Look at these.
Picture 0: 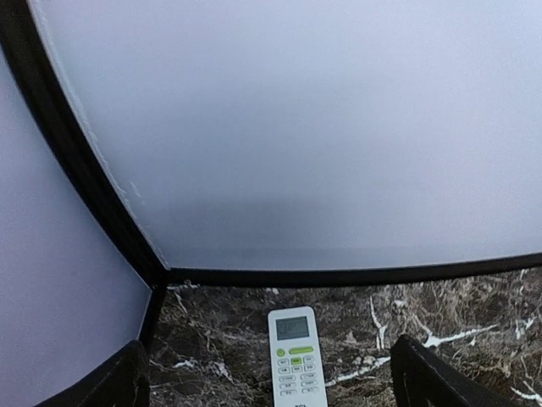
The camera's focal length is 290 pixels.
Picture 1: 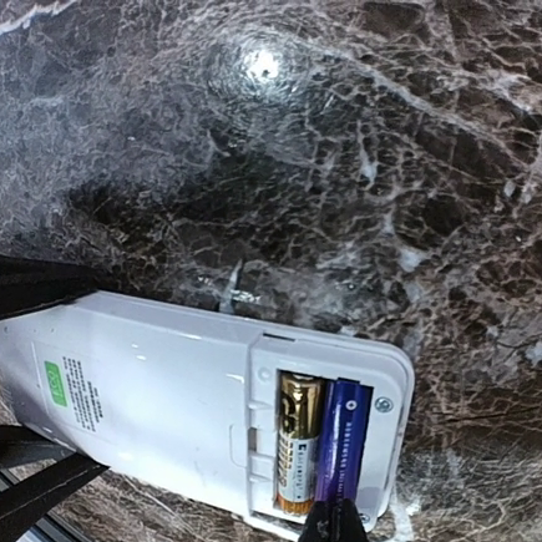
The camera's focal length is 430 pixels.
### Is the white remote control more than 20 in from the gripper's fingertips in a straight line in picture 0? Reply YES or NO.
NO

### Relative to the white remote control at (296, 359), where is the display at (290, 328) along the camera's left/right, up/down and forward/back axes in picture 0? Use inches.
0.2 in to the left; 1.0 in up; 1.2 in forward

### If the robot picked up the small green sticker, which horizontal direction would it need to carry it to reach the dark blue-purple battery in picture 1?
right

